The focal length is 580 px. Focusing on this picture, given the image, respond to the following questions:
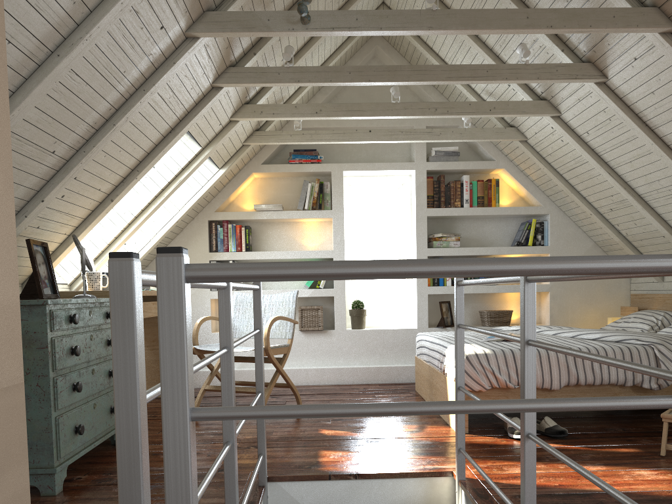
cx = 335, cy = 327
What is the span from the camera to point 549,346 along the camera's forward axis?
4.53 ft

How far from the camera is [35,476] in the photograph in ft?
7.38

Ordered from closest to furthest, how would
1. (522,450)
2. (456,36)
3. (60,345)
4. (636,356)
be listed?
(522,450), (60,345), (636,356), (456,36)

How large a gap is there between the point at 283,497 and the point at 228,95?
7.49ft

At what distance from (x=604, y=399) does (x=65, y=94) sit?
2161 mm

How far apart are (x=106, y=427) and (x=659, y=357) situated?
2808 mm

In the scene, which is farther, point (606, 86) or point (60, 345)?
point (606, 86)

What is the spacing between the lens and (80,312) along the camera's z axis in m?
2.50

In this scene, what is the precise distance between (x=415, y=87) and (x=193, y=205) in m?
2.11

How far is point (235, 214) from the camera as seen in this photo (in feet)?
15.7

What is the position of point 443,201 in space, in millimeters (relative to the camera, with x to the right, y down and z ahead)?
(903, -1059, 4856)

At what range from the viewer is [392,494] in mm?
2459

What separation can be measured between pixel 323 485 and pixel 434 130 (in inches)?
114

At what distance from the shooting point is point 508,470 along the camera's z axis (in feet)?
8.03

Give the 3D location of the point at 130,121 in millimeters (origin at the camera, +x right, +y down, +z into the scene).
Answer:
(-949, -950, 2670)

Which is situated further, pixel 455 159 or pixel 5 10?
pixel 455 159

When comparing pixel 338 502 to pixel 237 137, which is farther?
pixel 237 137

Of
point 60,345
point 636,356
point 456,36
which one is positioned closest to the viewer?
point 60,345

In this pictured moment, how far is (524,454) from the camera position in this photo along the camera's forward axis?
1.55 meters

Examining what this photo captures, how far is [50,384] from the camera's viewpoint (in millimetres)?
2234

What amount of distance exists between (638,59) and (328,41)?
6.65 ft

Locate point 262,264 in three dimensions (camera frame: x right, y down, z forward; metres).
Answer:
(-0.09, -0.07, 0.68)

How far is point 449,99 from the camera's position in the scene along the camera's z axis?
474 centimetres
